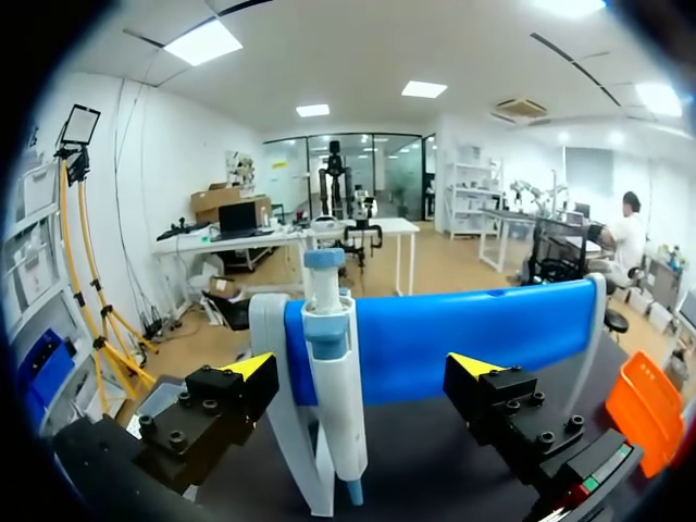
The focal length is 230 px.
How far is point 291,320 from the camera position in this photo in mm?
120

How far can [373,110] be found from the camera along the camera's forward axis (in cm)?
383.3

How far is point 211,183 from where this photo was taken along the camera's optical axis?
9.137ft

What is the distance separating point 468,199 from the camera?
3.983 m

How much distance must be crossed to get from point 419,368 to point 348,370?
0.056 meters

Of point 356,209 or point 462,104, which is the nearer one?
point 356,209

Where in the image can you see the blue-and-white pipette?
(332, 371)

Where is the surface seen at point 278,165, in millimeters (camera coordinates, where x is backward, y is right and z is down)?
(-5004, -1988, -2622)

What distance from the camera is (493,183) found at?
12.836 ft

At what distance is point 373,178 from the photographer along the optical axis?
17.337 feet

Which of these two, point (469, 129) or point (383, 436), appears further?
point (469, 129)

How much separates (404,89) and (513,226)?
3352 millimetres

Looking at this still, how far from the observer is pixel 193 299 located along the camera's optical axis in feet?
6.773

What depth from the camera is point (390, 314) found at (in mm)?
128

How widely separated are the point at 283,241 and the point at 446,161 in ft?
12.496

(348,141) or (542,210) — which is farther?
(348,141)

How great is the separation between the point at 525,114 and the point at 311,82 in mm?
3589

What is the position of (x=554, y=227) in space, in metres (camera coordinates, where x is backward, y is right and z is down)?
(-1.153, 1.335, -0.308)
